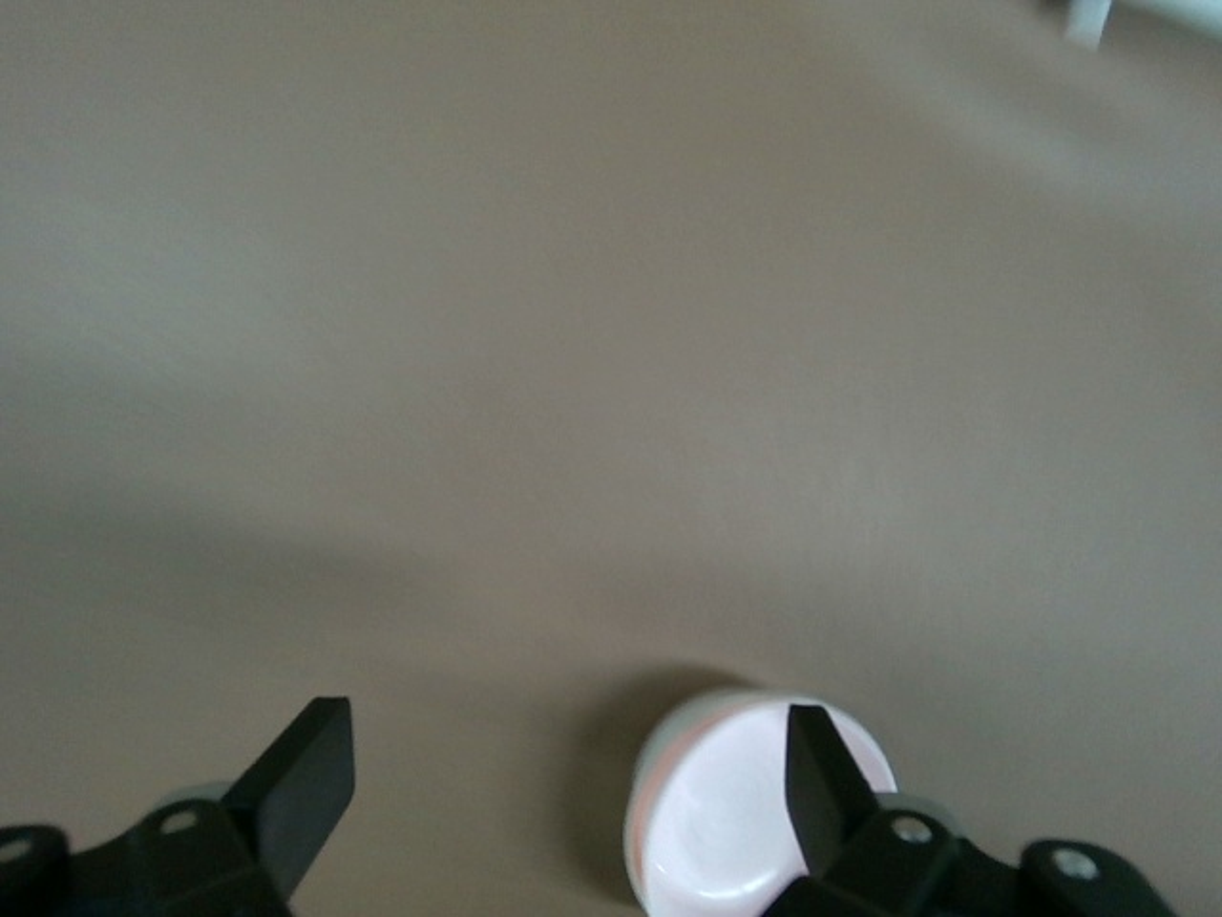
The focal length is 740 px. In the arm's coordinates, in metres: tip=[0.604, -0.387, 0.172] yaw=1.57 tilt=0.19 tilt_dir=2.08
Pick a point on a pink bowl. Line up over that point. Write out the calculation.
Pink bowl: pixel (736, 828)
Going straight down, the gripper lands at: (531, 606)
Offset right in the picture ~ 0.087 m
Offset up in the picture ~ -0.098 m
Picture right, in the arm's axes = (cos(yaw), sin(yaw)) = (cos(1.57), sin(1.57)) = (0.001, 1.000)
Picture up, in the arm's axes = (-sin(yaw), cos(yaw)) = (-1.000, 0.001)
Move = offset right * picture right + offset up * picture up = 0.087 * (0.001, 1.000) + (-0.098) * (-1.000, 0.001) = (0.098, 0.087) m
New position = tip + move = (0.604, -0.387) + (0.098, 0.087) = (0.702, -0.300) m
Distance to move = sqrt(0.098**2 + 0.087**2) = 0.131 m
Lined up already (within 0.02 m)? 0.131 >= 0.02, so no
